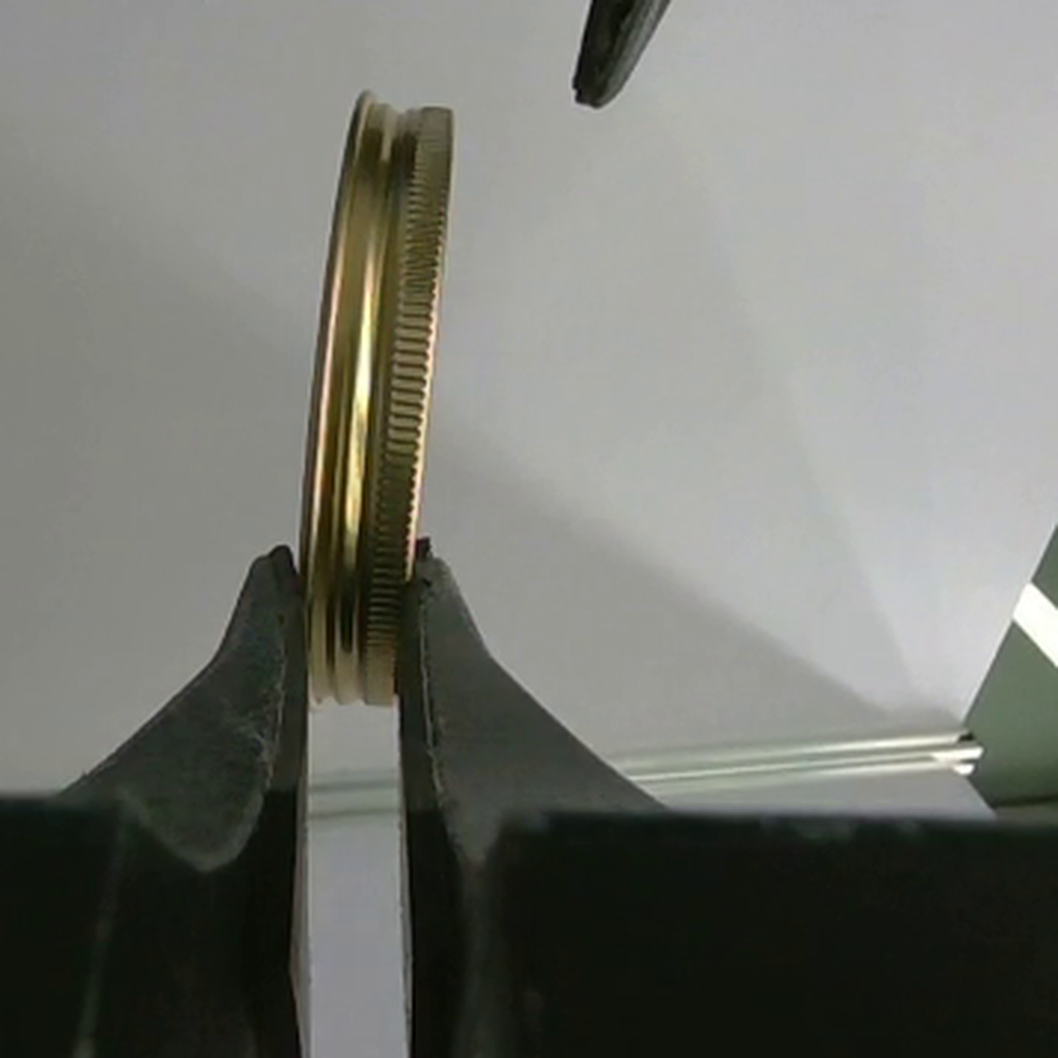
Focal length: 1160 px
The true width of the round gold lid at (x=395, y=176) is 0.5 in.
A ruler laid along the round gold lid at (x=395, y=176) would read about 2.7 in.
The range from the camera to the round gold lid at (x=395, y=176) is 5.1 in.
